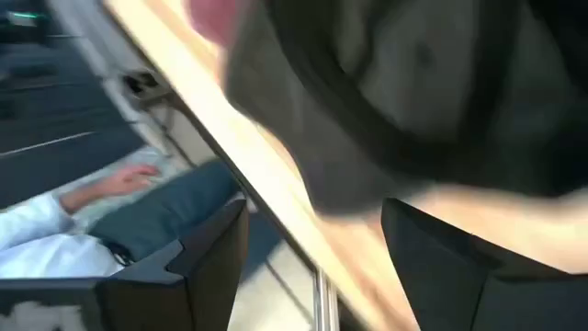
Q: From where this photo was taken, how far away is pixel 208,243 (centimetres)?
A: The estimated depth of pixel 208,243 from the camera is 7.2 cm.
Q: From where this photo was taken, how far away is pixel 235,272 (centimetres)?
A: The estimated depth of pixel 235,272 from the camera is 9.1 cm.
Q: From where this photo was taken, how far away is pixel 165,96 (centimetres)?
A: The estimated depth of pixel 165,96 from the camera is 39.7 cm.
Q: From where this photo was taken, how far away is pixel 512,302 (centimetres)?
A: The estimated depth of pixel 512,302 from the camera is 5.3 cm.
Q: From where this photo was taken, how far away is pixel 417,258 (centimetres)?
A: The estimated depth of pixel 417,258 from the camera is 8.3 cm.
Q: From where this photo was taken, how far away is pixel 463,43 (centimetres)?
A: The estimated depth of pixel 463,43 from the camera is 16.2 cm.
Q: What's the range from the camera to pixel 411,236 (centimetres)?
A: The camera is separated from pixel 411,236 by 8.6 cm.
